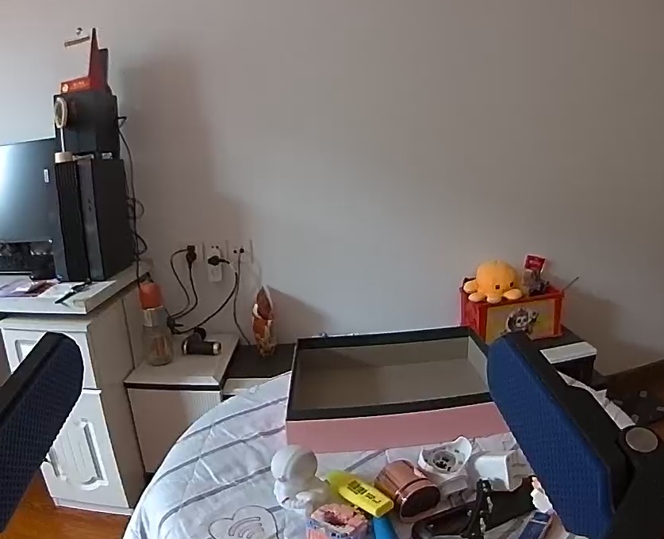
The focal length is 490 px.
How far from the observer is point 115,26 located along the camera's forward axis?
1.50 meters

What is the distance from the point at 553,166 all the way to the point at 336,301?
946 mm

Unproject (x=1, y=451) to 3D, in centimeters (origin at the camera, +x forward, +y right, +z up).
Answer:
(7.1, -5.8, -3.6)

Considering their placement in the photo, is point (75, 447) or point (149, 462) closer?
point (75, 447)

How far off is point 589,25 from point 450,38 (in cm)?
63.2

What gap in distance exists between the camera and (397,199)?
5.467 feet

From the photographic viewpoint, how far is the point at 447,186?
1.67 metres

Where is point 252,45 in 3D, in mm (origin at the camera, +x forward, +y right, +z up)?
(1540, -266, 767)

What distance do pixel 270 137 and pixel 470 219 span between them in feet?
2.48

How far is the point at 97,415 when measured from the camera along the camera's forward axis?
1.21 metres

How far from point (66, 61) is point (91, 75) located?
0.413 feet

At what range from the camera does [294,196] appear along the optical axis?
1.65m

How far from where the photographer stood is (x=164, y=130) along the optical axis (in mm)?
1581

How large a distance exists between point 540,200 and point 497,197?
0.18m

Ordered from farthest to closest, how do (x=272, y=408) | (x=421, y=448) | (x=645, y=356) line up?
(x=645, y=356)
(x=272, y=408)
(x=421, y=448)

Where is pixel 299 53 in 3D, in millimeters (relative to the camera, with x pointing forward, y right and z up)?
(1553, -103, 735)

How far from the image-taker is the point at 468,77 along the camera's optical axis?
1.60 metres

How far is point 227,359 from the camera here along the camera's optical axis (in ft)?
4.96

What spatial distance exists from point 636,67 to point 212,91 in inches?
67.41

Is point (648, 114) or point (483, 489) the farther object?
point (648, 114)

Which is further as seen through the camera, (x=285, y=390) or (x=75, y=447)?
(x=75, y=447)

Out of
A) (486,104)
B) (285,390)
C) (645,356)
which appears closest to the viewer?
(285,390)

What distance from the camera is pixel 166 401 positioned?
53.99 inches
